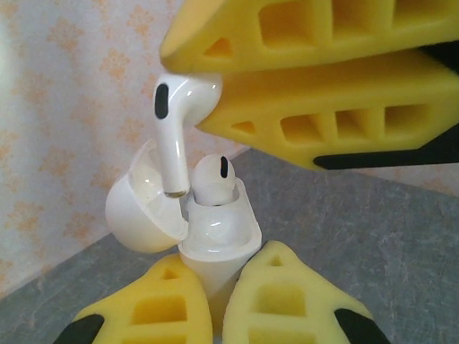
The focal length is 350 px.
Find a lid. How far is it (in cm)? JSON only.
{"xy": [145, 219], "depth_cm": 7.8}
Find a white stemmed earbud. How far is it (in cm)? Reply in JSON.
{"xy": [213, 181], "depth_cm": 9.0}
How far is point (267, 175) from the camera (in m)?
0.764
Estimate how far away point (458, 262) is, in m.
0.470
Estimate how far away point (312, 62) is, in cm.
7.4
